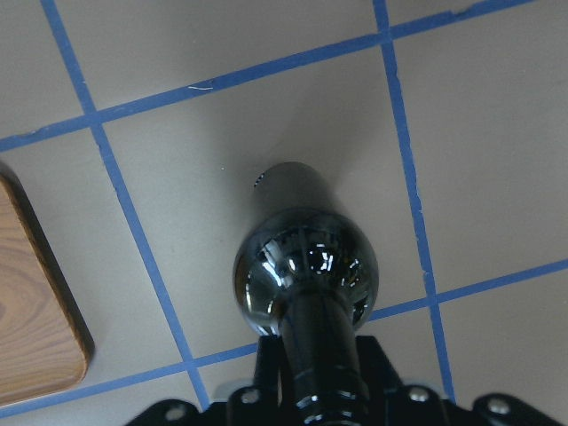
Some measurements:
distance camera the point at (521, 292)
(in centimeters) 39.4 cm
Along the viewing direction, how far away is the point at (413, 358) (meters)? 0.408 m
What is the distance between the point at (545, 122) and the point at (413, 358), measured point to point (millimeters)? 247 mm
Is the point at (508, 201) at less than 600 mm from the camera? yes
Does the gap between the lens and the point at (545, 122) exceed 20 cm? yes
